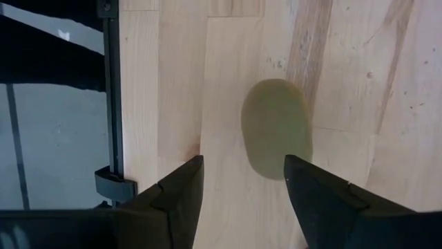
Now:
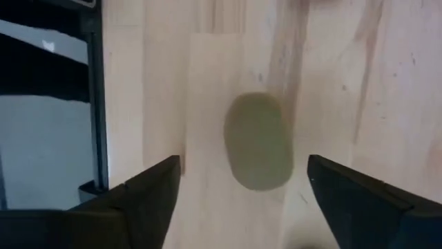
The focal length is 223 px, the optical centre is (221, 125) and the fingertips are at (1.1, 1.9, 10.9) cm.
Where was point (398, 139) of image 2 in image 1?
[427, 130]
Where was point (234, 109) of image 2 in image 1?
[252, 97]
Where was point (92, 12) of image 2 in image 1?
out of view
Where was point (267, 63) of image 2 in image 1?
[287, 50]
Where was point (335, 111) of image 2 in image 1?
[358, 100]
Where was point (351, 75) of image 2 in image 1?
[378, 62]
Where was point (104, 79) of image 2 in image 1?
[120, 66]
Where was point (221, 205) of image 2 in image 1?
[236, 195]
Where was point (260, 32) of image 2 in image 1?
[281, 17]
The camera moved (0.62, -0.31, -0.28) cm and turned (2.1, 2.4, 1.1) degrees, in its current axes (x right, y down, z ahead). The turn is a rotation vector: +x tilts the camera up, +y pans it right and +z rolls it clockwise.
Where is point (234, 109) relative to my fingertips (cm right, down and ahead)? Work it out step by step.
Same point in image 1: (252, 97)
Lens distortion: small
With the camera's turn undone = (252, 97) rotated by (-2.1, -2.4, -1.1) degrees = (242, 105)
Shift in x = 242 - 234 = 8 px, too small to triangulate
Depth ≈ 19.2 cm
Right of the camera = (x - centre x) × depth / focal length = (234 - 221) × 19.2 / 223 = 1.1 cm
Down from the camera = (y - centre y) × depth / focal length = (109 - 125) × 19.2 / 223 = -1.4 cm
From the fingertips = (right, down, depth) - fingertips = (1.1, -1.4, 19.2) - (1.1, 1.9, 10.9) = (0.0, -3.3, 8.3) cm
Between the fingers? no
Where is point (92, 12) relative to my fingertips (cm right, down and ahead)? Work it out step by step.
Same point in image 1: out of view, so can't triangulate
Depth ≈ 20.1 cm
Right of the camera ≈ -11.8 cm
Down from the camera ≈ -10.4 cm
From the fingertips = (right, down, depth) - fingertips = (-11.8, -10.4, 20.1) - (1.1, 1.9, 10.9) = (-12.9, -12.3, 9.2) cm
Between the fingers? no
